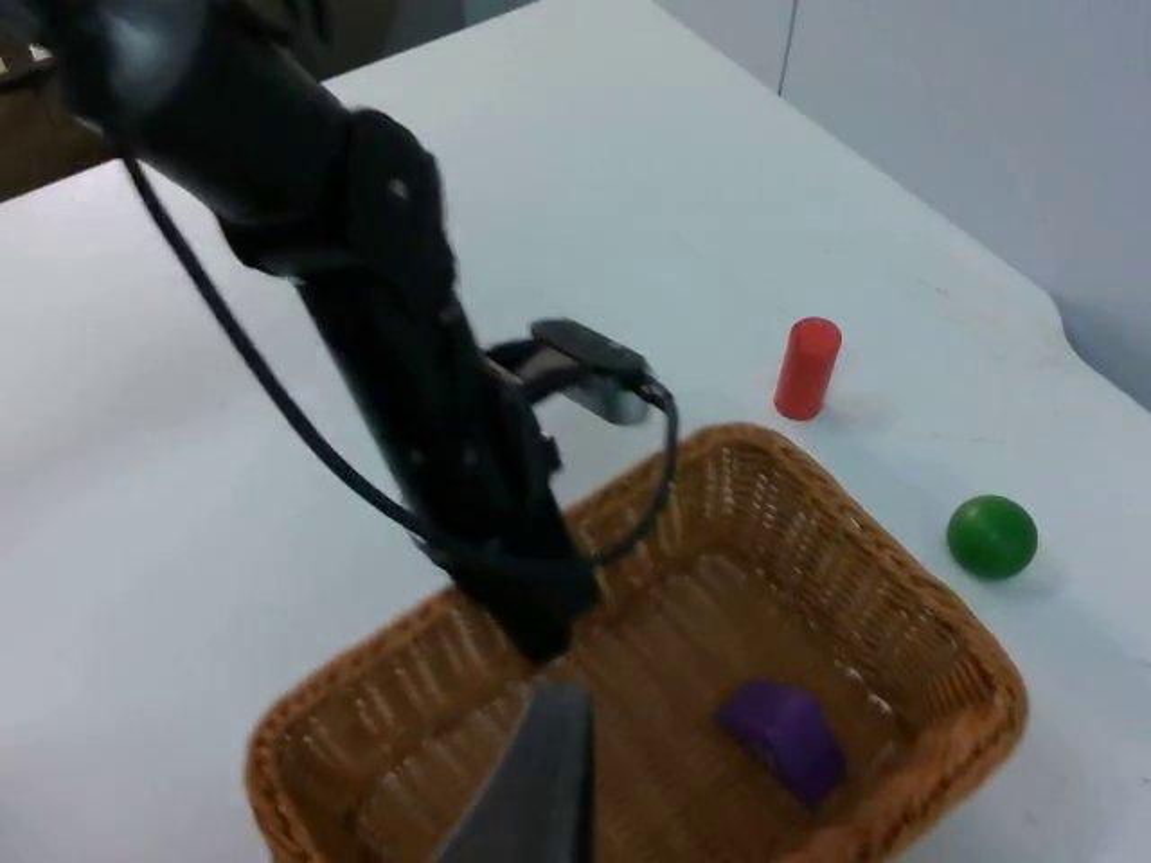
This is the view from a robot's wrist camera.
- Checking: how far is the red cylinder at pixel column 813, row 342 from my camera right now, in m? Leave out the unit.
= 0.631
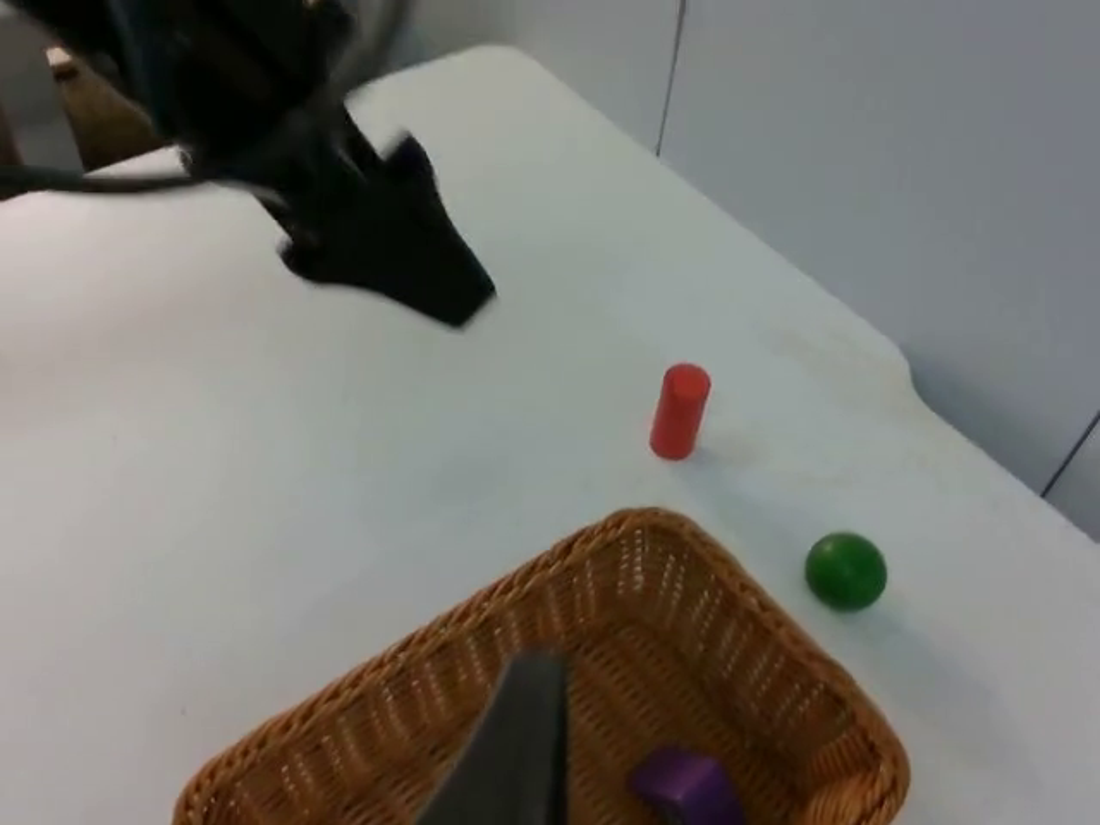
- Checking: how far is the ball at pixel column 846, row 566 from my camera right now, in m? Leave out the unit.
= 0.594
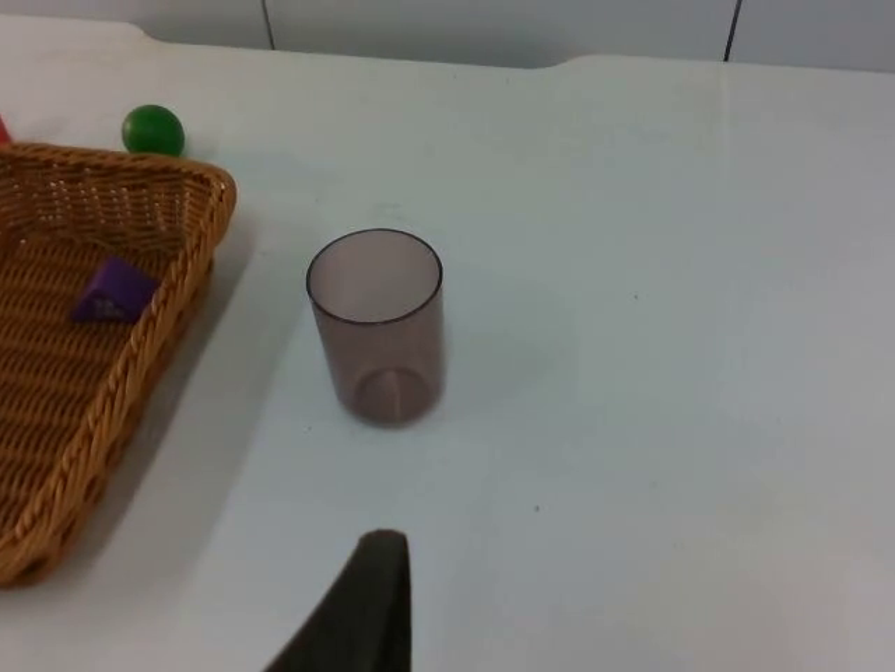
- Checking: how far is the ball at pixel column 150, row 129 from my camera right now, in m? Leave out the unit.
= 0.630
